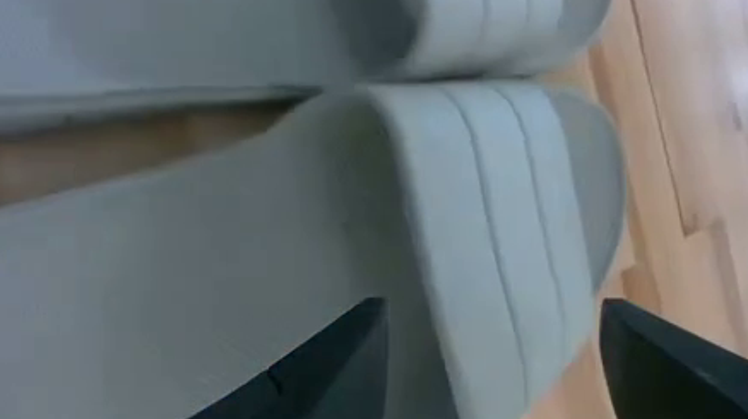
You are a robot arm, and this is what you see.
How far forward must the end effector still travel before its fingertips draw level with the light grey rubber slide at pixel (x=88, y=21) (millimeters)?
51 mm.
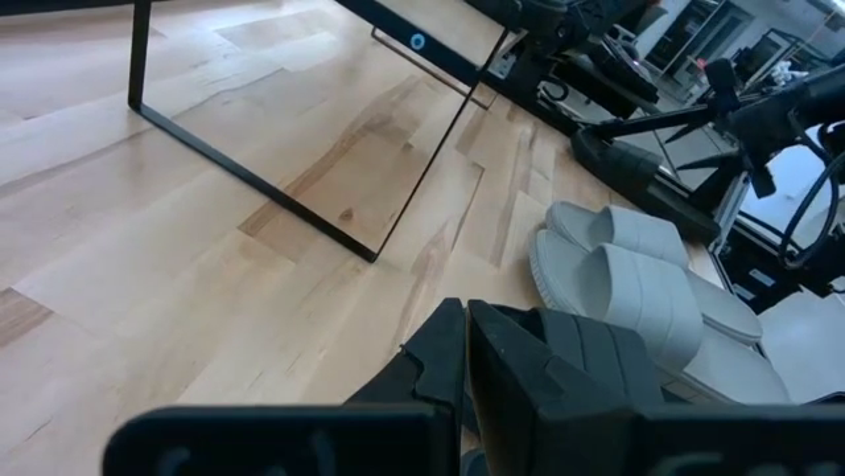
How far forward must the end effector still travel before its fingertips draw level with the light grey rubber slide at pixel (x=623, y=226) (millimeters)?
302 mm.
